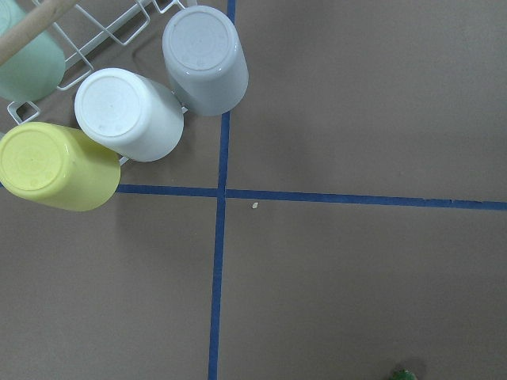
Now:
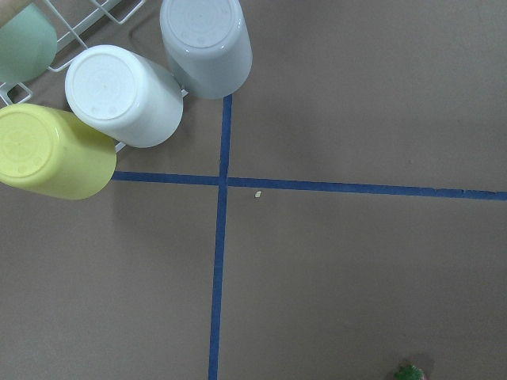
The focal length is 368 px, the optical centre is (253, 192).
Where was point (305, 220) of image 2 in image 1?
[300, 230]
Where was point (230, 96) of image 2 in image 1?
[228, 112]
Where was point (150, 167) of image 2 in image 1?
[152, 180]
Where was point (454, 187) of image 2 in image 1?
[442, 197]
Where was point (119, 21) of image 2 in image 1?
[123, 43]
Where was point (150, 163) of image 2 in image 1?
[151, 176]
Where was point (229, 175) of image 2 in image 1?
[227, 187]
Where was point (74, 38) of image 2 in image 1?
[80, 58]
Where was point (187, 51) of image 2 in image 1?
[187, 73]
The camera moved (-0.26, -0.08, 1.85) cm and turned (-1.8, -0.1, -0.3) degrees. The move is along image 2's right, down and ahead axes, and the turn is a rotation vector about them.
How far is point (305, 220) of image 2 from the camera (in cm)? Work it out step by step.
Same point in image 1: (300, 230)
Lens distortion: small
With the camera's turn undone = (300, 230) rotated by (1.8, 0.1, 0.3) degrees = (300, 219)
Parallax in x = 300 - 305 = -5 px, too small to triangulate
Estimated depth ~ 40.2 cm
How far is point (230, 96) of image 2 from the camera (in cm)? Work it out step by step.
Same point in image 1: (228, 112)
Lens distortion: small
With the camera's turn undone = (228, 112) rotated by (1.8, 0.1, 0.3) degrees = (229, 100)
Parallax in y = 100 - 96 = 4 px, too small to triangulate
Estimated depth ~ 40.4 cm
